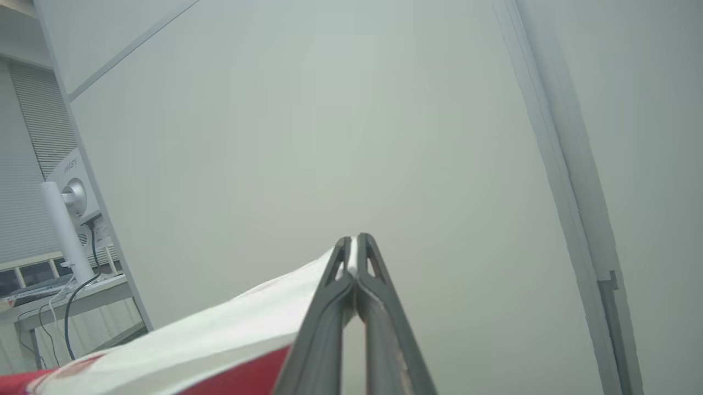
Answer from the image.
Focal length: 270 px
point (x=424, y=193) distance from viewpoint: 47 cm
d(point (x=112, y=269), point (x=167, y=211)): 52 cm
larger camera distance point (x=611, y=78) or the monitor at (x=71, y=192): The monitor at (x=71, y=192)
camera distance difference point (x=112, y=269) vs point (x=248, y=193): 34 cm
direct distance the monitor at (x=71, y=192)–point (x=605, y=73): 132 cm
